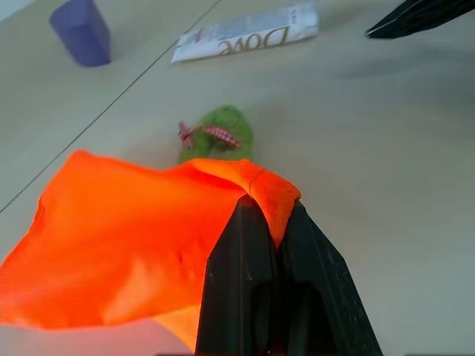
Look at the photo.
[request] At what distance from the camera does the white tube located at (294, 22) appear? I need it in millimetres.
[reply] The white tube located at (294, 22) sits about 301 millimetres away.
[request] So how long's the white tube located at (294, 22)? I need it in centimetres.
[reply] About 16.3 centimetres, I think.
